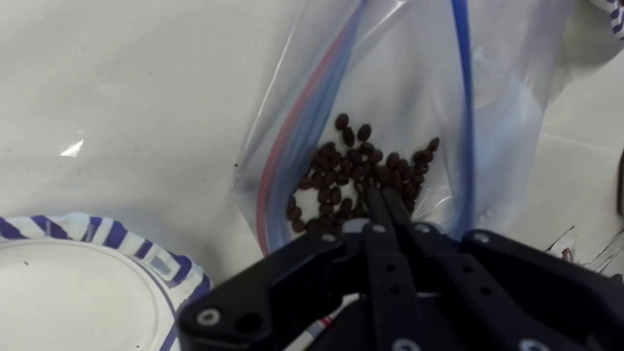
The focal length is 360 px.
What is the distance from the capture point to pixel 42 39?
0.132m

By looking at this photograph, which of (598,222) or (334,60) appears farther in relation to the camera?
(598,222)

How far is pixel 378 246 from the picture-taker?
114mm

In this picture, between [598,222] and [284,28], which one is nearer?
[284,28]

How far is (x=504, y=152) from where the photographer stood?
0.273 metres

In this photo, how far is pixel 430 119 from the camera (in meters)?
0.228

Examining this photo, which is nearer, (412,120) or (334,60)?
(334,60)

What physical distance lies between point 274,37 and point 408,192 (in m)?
0.127

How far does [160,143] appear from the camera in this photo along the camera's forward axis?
0.531 feet

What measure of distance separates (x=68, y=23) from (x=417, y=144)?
0.620 ft

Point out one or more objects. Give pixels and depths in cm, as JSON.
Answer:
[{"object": "beans", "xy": [344, 167], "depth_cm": 20.8}]

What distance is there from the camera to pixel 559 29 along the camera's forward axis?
0.252 metres

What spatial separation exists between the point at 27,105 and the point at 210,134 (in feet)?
0.228

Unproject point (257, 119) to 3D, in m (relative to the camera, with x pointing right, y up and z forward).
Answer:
(-0.029, 0.029, 0.178)

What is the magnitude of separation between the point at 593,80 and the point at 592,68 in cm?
1.2

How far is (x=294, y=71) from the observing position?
0.178 meters

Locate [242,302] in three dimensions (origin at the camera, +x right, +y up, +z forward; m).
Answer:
(-0.018, -0.031, 0.090)

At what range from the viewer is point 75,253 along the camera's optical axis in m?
0.160
